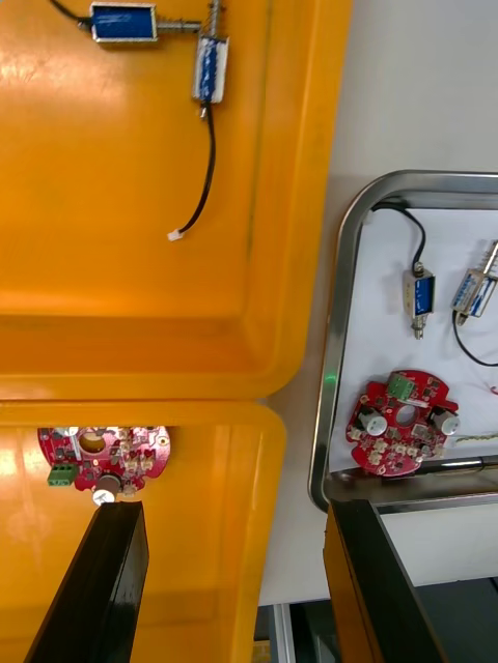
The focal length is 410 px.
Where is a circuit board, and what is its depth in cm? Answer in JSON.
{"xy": [402, 445], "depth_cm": 31.7}
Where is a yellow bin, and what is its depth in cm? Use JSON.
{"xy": [208, 528], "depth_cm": 33.9}
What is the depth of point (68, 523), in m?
0.316
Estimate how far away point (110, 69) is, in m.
0.209
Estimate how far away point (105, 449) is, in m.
0.283
